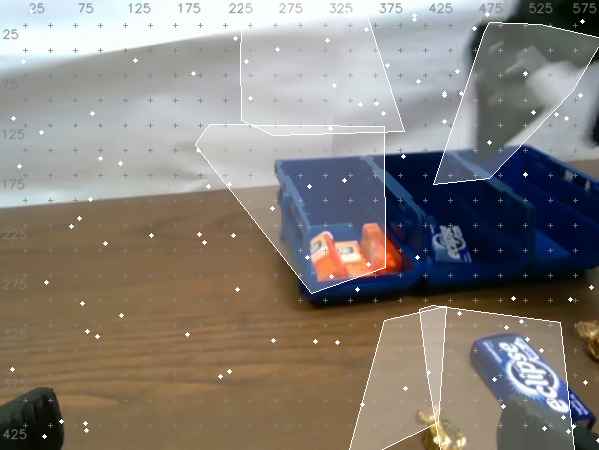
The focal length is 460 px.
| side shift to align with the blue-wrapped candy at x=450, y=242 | right by 16 cm |
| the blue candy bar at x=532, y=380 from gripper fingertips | 26 cm |
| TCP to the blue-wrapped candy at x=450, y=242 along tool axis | 35 cm |
